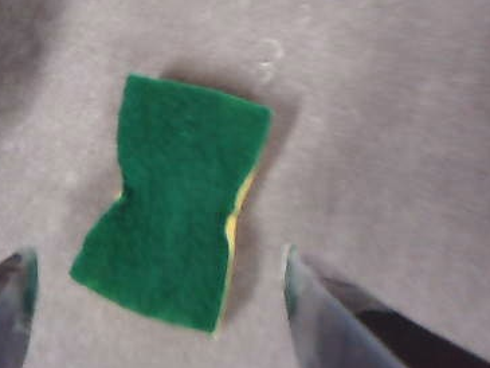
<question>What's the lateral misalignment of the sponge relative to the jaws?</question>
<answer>Close to 7 mm to the right.</answer>
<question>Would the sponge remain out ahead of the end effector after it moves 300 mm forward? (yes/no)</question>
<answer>No</answer>
